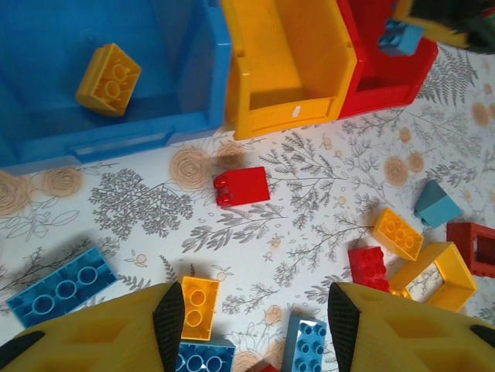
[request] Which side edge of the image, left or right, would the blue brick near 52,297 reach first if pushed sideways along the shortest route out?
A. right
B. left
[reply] B
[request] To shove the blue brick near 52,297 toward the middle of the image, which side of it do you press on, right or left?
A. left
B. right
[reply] A
